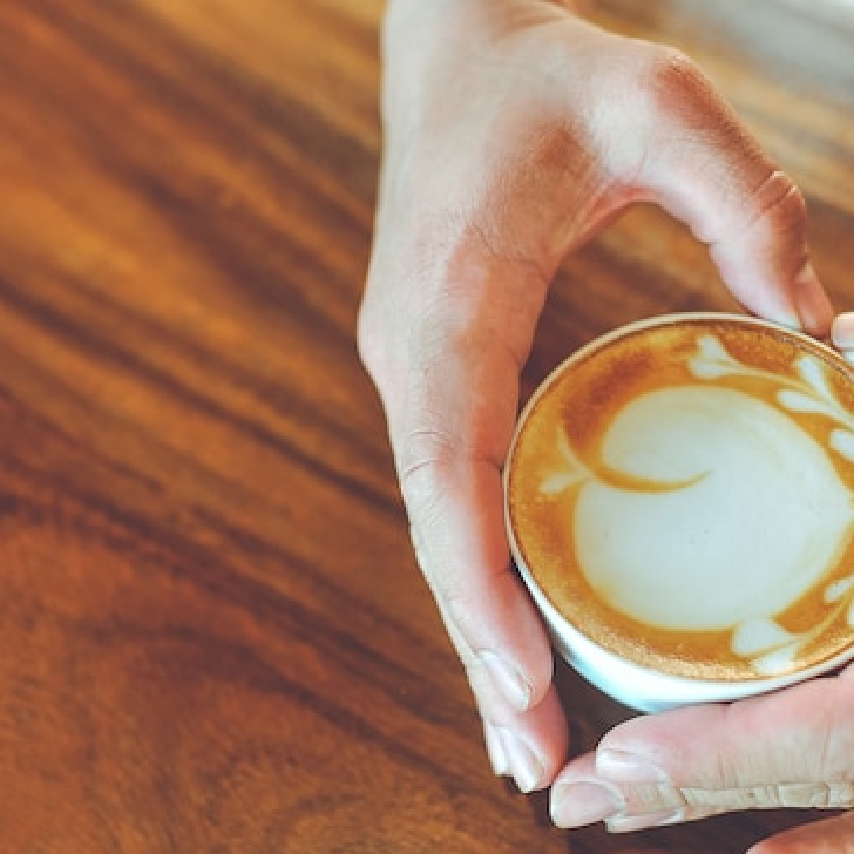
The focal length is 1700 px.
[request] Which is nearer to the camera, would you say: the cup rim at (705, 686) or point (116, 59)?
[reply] cup rim at (705, 686)
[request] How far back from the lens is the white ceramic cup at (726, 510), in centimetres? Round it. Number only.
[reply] 35
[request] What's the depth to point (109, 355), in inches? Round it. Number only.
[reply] 16
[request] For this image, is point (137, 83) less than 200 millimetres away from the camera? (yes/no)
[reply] no
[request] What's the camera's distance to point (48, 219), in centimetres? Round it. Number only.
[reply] 44
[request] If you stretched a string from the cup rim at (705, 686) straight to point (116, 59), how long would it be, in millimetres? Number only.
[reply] 260
